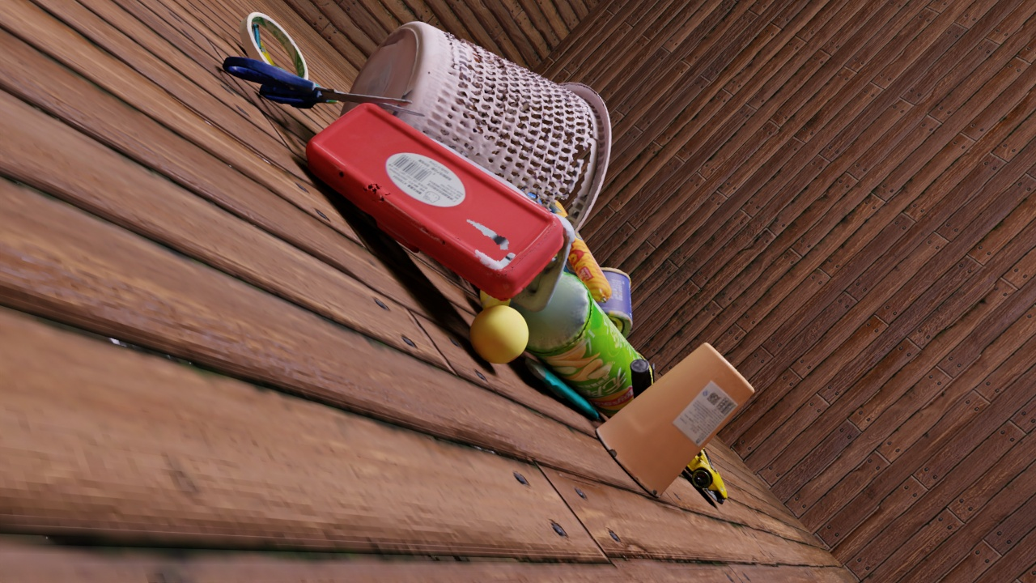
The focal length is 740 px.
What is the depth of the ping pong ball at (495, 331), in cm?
50.9
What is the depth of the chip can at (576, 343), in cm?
66.5
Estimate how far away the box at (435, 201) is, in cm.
56.4
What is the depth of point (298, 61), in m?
0.821
